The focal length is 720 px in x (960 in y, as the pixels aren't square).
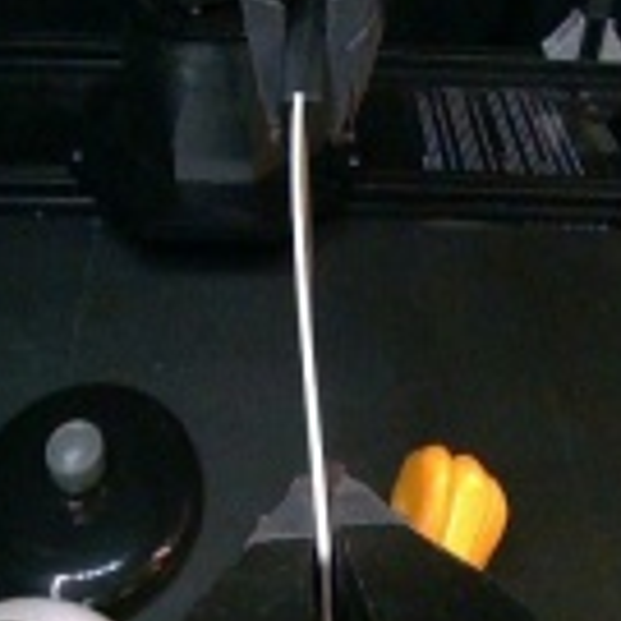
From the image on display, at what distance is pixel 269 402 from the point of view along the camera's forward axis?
36.8 cm

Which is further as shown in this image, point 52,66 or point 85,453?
point 52,66

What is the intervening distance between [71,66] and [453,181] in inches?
12.22

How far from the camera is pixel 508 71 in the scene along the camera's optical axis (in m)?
0.59

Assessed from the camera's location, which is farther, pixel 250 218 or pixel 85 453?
pixel 250 218

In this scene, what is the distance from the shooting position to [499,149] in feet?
1.75

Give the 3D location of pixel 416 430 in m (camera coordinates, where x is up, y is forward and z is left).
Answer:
(-0.045, 0.360, -0.053)

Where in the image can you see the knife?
[305, 310]

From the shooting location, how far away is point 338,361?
38.7 cm

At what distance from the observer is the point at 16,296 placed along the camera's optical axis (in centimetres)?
41.7

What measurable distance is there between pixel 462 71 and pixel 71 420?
0.38 meters

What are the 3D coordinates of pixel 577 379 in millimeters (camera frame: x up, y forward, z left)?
(-28, 385, -143)

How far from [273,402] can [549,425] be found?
140 mm

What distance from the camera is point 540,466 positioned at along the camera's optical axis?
34.7 centimetres

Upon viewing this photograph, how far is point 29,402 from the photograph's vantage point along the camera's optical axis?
0.37 m

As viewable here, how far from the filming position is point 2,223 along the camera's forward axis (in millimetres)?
460

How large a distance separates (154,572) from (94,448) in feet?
0.16

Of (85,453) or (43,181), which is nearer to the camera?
(85,453)
